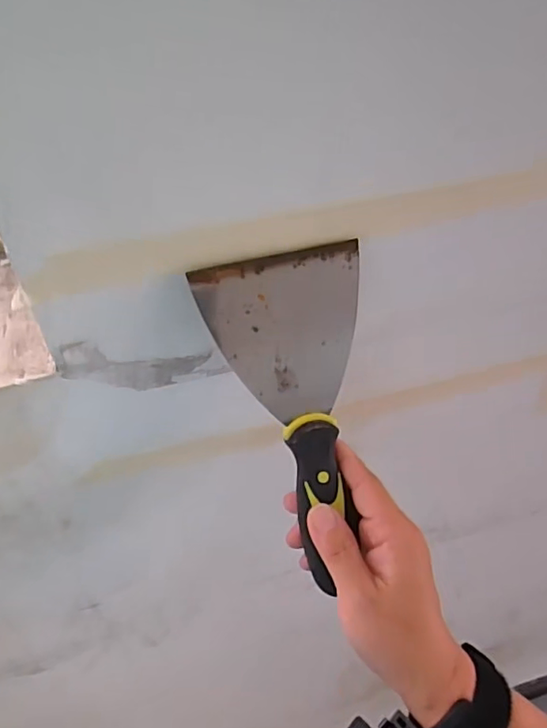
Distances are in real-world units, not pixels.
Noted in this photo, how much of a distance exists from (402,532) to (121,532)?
241mm

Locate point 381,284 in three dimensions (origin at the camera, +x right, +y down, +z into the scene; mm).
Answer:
(67, -49, 347)

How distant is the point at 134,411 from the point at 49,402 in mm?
53

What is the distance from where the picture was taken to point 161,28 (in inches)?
16.22

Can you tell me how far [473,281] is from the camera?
37.4cm

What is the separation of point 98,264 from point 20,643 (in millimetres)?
387

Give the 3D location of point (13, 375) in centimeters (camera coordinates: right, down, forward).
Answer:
(-14.8, 0.7, 31.7)

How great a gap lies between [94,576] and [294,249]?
337 millimetres

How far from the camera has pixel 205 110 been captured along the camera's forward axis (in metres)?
0.44

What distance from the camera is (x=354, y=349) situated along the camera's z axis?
1.229ft

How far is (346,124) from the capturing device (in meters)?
0.45

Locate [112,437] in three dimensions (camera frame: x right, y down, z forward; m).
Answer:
(-0.106, 0.048, 0.367)

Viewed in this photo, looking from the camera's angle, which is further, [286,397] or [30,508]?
[30,508]

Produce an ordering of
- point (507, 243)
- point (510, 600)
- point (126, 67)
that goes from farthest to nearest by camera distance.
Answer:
point (510, 600) > point (126, 67) > point (507, 243)

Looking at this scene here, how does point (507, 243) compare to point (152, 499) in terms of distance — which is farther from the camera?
point (152, 499)

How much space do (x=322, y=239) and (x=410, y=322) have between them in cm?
10.9

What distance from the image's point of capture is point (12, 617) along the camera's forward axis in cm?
46.8

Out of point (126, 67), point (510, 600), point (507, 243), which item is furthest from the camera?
point (510, 600)

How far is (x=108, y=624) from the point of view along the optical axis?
0.53 m

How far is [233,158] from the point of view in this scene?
0.46 metres

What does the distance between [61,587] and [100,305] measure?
0.28 m

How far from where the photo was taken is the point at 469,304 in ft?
1.28

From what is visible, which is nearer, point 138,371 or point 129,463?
point 138,371
